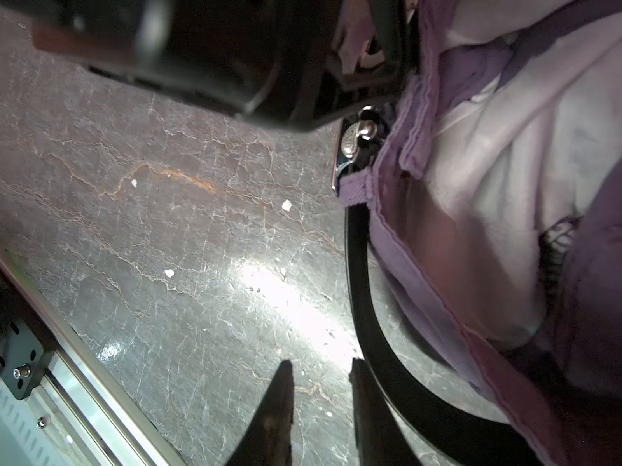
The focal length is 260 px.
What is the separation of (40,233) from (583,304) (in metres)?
0.430

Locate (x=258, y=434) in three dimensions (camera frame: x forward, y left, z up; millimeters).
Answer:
(65, 13, -46)

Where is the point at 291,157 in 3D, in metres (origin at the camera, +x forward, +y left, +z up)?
(0.188, 0.014, 0.050)

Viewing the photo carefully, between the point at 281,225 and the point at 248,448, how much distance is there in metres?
0.140

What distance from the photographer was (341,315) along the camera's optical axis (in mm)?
178

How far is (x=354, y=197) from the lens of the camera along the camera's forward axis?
11.9 cm

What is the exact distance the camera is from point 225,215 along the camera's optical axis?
0.678 ft

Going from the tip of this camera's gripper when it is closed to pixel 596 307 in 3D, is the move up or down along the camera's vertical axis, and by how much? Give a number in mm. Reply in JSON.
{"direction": "up", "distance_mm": 22}

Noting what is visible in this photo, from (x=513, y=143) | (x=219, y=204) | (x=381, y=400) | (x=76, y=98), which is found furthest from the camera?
(x=76, y=98)

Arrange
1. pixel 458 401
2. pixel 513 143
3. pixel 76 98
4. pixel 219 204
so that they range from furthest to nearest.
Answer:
1. pixel 76 98
2. pixel 219 204
3. pixel 458 401
4. pixel 513 143

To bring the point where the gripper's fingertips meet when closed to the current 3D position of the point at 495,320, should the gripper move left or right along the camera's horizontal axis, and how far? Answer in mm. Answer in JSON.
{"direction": "right", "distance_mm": 97}

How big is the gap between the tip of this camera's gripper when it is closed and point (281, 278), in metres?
0.102

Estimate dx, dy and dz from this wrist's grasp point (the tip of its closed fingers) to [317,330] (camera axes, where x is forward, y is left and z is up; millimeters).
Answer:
(88, 0, -14)

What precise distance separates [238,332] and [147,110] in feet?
0.633

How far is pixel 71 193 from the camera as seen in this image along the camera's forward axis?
0.264 meters

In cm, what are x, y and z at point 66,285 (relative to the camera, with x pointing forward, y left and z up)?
(26.8, 24.1, -4.8)

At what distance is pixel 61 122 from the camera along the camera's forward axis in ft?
0.878

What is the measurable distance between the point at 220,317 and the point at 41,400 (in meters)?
0.227

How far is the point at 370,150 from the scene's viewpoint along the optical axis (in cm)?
11.7

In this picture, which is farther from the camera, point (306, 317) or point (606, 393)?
point (306, 317)

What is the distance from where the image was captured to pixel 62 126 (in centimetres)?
26.7

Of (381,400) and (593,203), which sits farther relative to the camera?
(593,203)

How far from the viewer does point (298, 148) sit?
0.186 m

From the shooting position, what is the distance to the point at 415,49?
0.354 ft

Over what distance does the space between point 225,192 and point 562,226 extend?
212mm

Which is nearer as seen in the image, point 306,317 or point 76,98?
point 306,317

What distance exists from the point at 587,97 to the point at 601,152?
0.026 m
